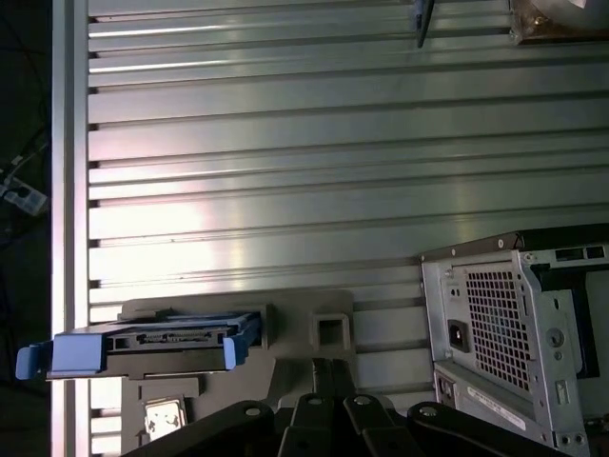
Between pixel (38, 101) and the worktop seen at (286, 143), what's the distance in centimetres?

~125.7 cm

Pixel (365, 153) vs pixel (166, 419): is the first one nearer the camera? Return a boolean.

false

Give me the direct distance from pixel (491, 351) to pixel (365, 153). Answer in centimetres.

~21.3 cm

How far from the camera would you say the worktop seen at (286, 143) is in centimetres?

~38.1 cm

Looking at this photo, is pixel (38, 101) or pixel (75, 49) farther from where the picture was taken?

pixel (38, 101)

